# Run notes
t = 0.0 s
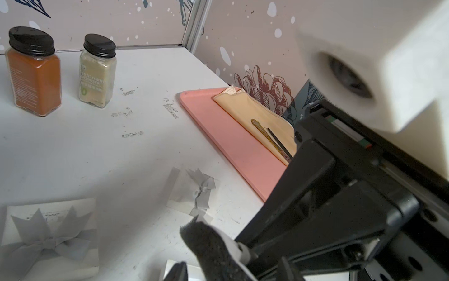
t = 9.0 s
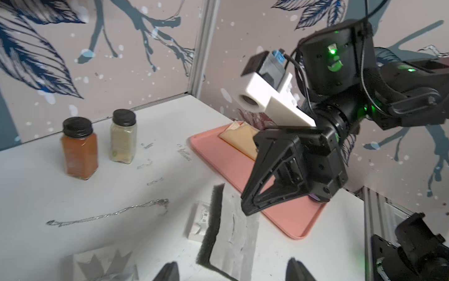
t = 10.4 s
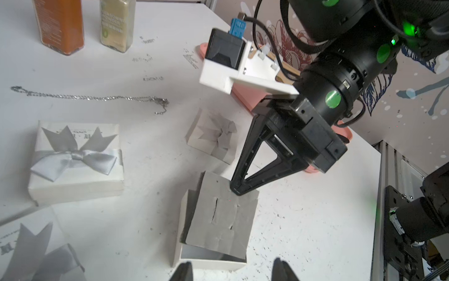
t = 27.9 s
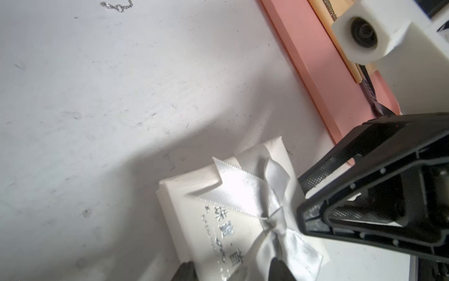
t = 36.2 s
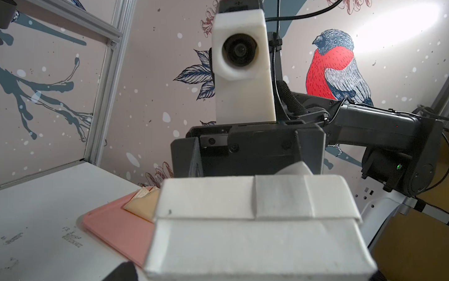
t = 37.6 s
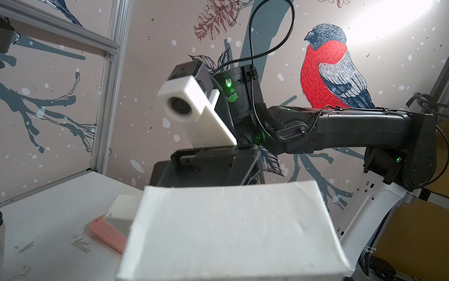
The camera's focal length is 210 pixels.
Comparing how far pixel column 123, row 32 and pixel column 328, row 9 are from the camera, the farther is pixel column 123, row 32.
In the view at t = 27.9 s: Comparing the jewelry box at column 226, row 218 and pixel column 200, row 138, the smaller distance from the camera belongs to the jewelry box at column 226, row 218.
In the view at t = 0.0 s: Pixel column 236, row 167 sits 439 mm from the camera.
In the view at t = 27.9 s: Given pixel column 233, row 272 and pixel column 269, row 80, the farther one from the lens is pixel column 269, row 80.
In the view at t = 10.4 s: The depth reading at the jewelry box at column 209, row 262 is 212 mm.
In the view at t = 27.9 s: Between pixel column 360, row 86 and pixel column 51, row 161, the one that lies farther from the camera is pixel column 360, row 86.
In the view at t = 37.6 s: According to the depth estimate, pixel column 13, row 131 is 534 mm from the camera.
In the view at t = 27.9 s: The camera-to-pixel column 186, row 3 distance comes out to 193 mm.
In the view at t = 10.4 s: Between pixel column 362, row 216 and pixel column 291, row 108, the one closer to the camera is pixel column 291, row 108.
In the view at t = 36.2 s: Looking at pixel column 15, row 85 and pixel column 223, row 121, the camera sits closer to pixel column 223, row 121.
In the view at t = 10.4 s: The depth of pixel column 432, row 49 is 167 mm.
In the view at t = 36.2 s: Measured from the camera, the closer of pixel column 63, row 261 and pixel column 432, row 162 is pixel column 432, row 162.
